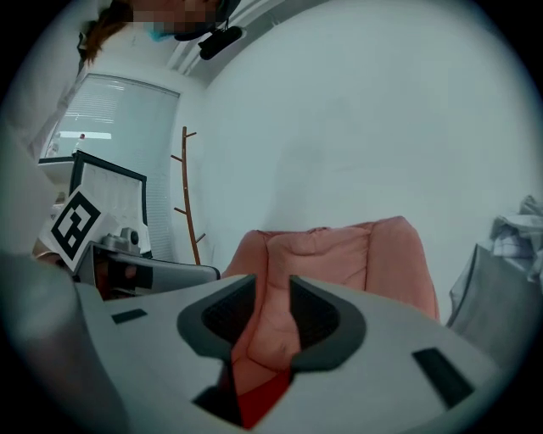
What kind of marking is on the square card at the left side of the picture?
It has a black and white square marker pattern, like a fiducial tag.
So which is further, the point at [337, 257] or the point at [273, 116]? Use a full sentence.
Of the point at [337, 257] and the point at [273, 116], the more distant from the viewpoint is the point at [273, 116].
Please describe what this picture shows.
A wide-angle gripper camera looks across a room at a pinkish-red padded chair against a plain pale wall, with a wooden coat rack, a window with blinds and part of a person to the left.
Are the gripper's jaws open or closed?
The gripper is open, with a gap between its two dark fingers.
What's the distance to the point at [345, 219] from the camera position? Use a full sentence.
In camera coordinates, the point at [345, 219] has a depth of 41.2 cm.
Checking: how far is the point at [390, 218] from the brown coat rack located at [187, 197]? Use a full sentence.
distance from the point at [390, 218] to the brown coat rack located at [187, 197] is roughly 106.1 cm
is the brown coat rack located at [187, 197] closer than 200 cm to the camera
yes
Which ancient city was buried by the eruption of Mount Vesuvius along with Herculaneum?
Pompeii
